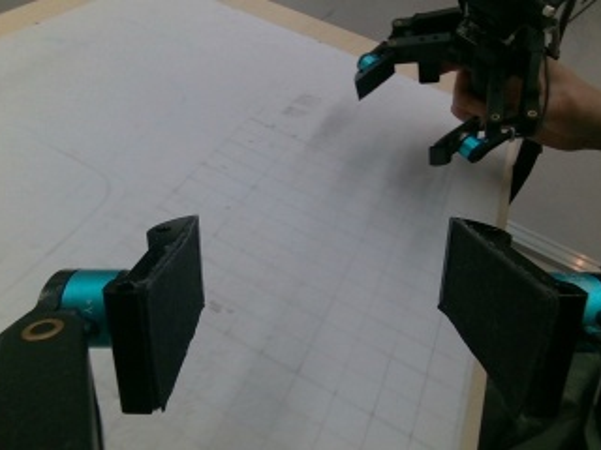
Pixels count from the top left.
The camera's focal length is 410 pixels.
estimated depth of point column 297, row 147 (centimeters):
37.6
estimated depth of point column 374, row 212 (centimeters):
34.2
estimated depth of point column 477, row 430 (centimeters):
24.5
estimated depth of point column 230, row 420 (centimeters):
21.7
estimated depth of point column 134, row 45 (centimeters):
42.9
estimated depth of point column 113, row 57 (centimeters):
40.8
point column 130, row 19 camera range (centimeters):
46.1
